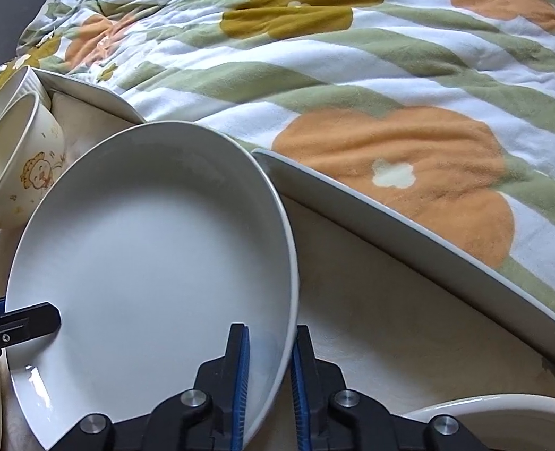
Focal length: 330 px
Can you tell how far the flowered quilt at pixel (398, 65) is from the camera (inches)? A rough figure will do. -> 15 inches
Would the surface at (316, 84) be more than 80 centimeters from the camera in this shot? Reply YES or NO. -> NO
